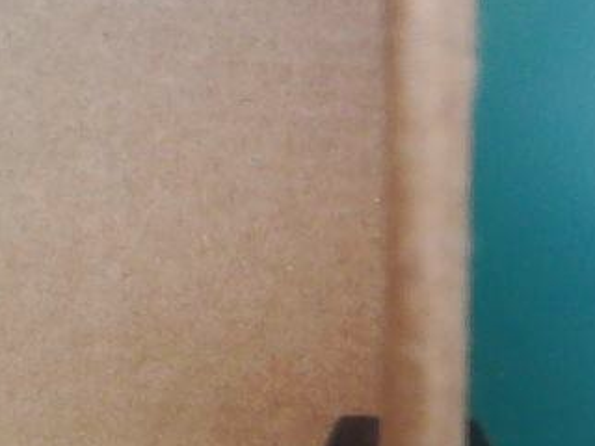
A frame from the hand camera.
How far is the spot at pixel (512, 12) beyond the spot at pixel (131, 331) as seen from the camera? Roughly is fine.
201 millimeters
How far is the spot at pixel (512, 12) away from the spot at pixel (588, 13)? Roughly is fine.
31 millimeters
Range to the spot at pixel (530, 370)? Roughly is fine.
333 millimeters
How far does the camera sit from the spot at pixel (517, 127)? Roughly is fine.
353 millimeters
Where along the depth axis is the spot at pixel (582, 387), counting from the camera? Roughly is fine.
323 millimeters
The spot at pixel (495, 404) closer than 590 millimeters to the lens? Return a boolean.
True
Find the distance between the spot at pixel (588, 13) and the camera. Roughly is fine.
349 millimeters
